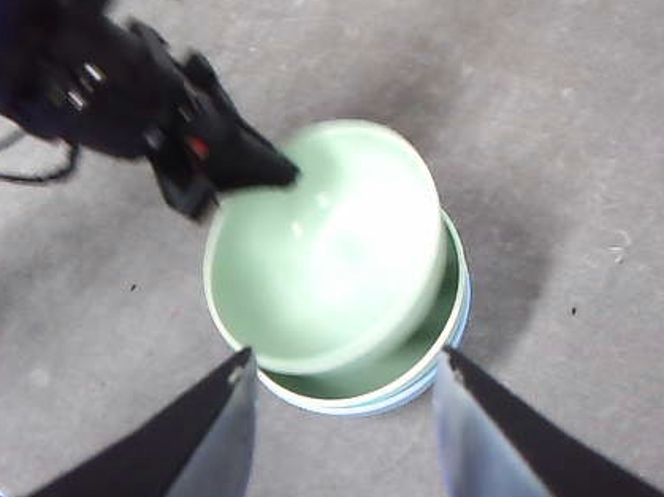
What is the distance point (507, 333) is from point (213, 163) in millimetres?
204

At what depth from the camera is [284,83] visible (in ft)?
1.90

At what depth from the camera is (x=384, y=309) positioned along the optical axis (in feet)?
1.19

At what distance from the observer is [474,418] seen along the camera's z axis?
10.3 cm

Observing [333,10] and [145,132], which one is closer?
[145,132]

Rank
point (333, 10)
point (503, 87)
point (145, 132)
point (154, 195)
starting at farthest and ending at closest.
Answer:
point (333, 10)
point (154, 195)
point (503, 87)
point (145, 132)

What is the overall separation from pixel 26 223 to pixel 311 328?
1.046 ft

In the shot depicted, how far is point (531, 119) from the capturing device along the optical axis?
49.5 cm

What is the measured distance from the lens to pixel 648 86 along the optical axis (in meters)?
0.48

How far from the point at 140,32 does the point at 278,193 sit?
0.350 ft

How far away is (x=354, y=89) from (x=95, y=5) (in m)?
0.29

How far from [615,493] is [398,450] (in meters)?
0.34

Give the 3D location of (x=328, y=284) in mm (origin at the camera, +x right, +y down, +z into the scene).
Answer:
(-2, 19, 381)

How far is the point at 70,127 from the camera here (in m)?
0.31

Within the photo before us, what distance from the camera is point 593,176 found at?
18.06 inches

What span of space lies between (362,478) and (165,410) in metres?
0.33

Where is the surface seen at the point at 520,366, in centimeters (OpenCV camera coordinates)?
(10.9, 6.8, 41.4)

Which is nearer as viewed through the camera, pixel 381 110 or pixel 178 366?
pixel 178 366

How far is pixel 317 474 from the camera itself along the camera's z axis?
41.8cm

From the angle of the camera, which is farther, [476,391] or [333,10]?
[333,10]

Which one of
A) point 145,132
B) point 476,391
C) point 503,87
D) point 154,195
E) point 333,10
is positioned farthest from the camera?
point 333,10

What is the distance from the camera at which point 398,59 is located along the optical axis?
0.56m

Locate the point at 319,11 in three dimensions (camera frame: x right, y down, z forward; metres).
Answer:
(-0.011, -0.204, 0.608)
